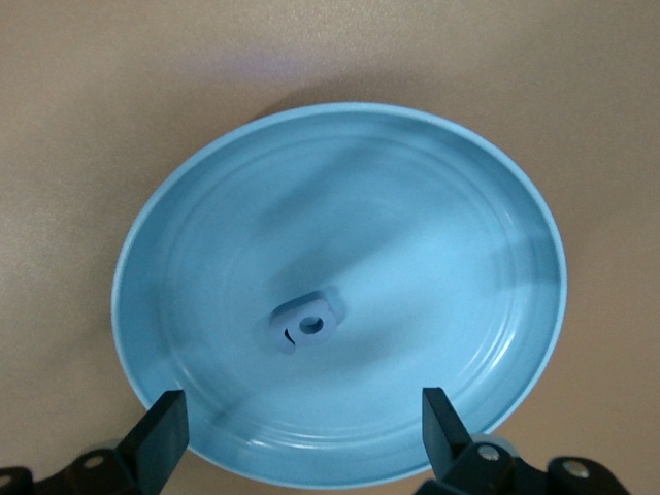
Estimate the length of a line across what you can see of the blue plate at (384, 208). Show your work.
Physical span ≈ 19.1 cm
Edges: (112, 295), (565, 295)
Span in pixels = 565 - 112 = 453 px
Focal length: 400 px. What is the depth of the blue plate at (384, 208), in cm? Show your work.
Distance = focal length * physical span / span in pixels = 400 * 19.1 / 453 = 16.9 cm
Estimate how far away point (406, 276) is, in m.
0.189
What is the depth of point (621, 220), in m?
0.191
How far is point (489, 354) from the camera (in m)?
0.203
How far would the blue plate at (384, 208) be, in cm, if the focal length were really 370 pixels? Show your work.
Distance = focal length * physical span / span in pixels = 370 * 19.1 / 453 = 15.6 cm
